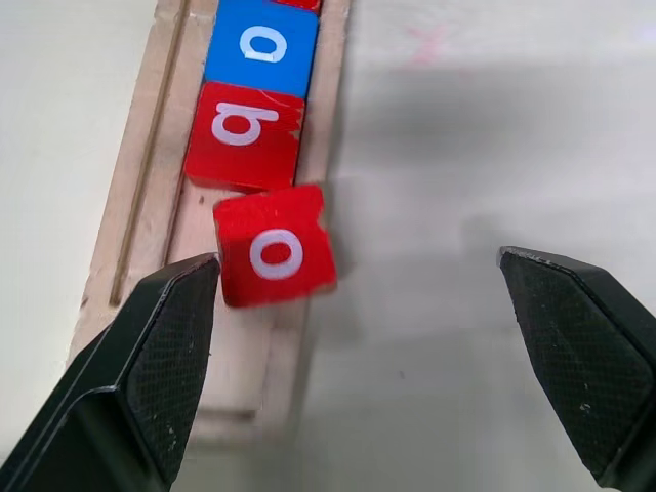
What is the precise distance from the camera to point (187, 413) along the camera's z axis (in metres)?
0.08

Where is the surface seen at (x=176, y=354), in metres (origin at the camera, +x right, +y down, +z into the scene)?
(-0.026, 0.019, 0.073)

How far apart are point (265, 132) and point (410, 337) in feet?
0.28

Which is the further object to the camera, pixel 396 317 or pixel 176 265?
pixel 396 317

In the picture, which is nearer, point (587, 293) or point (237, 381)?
point (587, 293)

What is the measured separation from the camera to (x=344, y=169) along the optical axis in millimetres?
154

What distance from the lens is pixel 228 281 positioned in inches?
4.43

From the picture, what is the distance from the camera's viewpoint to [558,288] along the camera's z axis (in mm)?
78

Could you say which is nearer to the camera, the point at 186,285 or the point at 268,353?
the point at 186,285

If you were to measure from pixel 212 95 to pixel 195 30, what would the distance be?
33 mm

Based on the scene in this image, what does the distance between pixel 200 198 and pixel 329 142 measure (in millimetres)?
48

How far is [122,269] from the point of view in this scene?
0.12 m

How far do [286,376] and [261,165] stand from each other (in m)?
0.07

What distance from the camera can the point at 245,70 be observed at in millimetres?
131

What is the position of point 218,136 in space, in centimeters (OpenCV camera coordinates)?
(-3.3, -3.4, 12.6)

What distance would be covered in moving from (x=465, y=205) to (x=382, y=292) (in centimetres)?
4.9

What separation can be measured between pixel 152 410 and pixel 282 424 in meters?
0.07

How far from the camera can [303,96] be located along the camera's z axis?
133mm

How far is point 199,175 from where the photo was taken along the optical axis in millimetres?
123

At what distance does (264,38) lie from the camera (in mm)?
135

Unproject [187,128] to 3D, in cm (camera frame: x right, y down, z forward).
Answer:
(-4.5, -3.9, 13.4)
